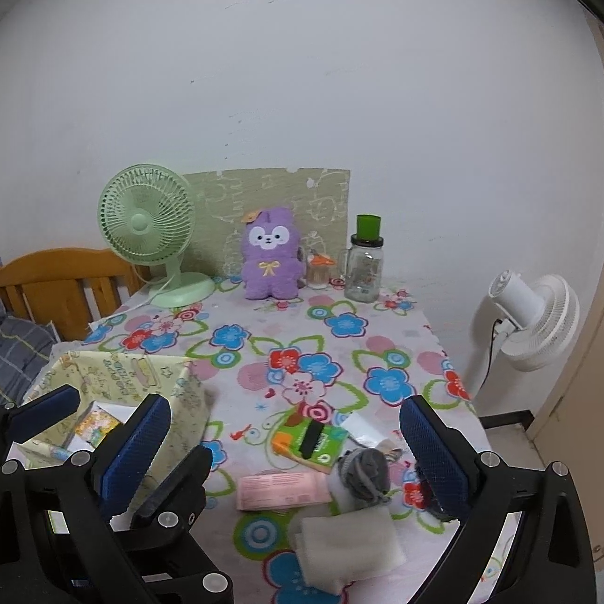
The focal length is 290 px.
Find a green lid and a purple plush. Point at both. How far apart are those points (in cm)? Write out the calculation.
Green lid: at (368, 225), depth: about 55.3 cm
Purple plush: at (272, 269), depth: about 61.7 cm
Offset in the image plane: about 21.6 cm
Depth offset = 61.7 - 55.3 = 6.4 cm
Total distance = sqrt(offset in the image plane^2 + depth offset^2) = sqrt(21.6^2 + 6.4^2) = 22.5 cm
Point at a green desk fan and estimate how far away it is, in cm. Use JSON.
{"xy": [145, 212], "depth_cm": 47.5}
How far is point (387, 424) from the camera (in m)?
0.333
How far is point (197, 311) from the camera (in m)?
0.607
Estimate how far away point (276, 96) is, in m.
0.536
